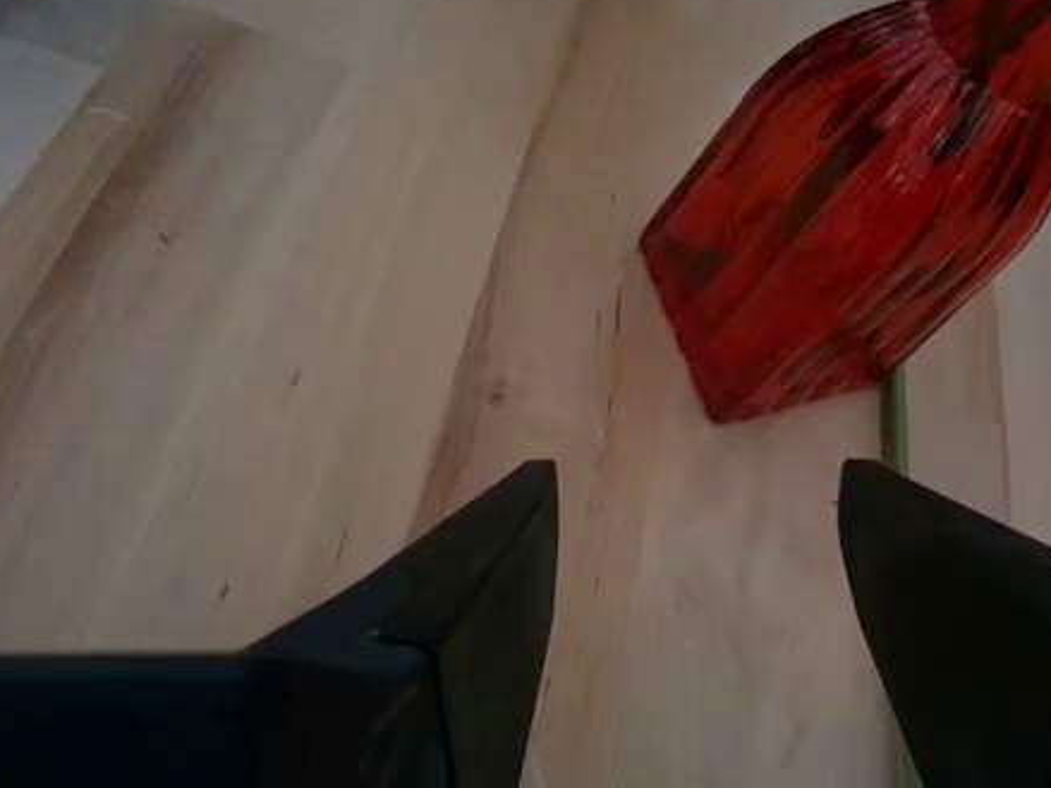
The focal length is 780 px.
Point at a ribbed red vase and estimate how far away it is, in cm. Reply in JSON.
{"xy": [879, 190], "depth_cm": 12.6}
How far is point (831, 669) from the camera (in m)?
0.159
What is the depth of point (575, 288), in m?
0.180
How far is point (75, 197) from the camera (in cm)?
15.4
